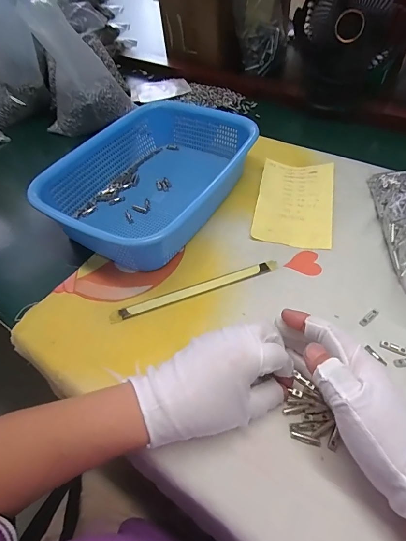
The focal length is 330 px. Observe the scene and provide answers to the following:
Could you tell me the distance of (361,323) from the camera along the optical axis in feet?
1.117

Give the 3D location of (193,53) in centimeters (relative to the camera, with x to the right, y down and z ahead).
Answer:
(-2.2, -47.1, 71.0)

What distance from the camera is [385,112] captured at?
61.0 cm

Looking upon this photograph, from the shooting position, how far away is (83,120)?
56.8 centimetres

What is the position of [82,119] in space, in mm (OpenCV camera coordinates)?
(-207, -261, 566)

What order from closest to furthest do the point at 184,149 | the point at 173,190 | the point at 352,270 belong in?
the point at 352,270
the point at 173,190
the point at 184,149

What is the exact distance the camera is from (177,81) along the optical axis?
714 millimetres

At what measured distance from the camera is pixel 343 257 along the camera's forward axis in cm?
38.8

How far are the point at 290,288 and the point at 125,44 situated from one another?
79.5cm

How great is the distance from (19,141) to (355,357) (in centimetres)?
68.9

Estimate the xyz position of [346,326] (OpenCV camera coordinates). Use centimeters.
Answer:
(14.6, 5.6, 33.8)

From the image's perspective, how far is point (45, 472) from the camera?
0.260 meters

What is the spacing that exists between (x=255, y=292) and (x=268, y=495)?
187 mm

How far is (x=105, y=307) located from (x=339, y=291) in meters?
0.257

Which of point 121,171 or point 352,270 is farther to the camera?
point 121,171

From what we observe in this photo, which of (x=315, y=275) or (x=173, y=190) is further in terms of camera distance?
(x=173, y=190)

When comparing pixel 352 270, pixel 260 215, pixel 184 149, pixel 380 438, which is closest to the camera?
pixel 380 438

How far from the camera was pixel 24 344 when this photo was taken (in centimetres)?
35.5

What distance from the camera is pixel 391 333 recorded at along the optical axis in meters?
0.331

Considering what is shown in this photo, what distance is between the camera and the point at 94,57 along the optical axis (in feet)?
1.862

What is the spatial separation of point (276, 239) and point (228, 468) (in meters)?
0.259

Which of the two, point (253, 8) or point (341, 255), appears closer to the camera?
point (341, 255)

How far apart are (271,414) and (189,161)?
0.395 metres
